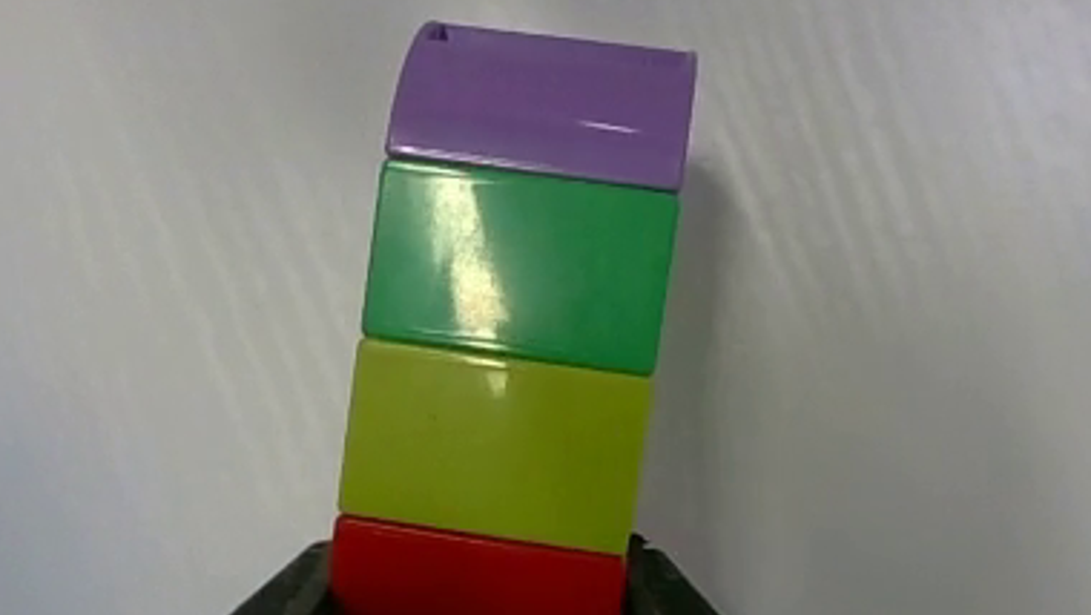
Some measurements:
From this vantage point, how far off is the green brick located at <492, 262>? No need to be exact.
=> 12cm
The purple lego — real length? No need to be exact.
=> 3cm
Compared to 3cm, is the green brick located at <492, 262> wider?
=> no
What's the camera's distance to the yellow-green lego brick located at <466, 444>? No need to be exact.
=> 12cm
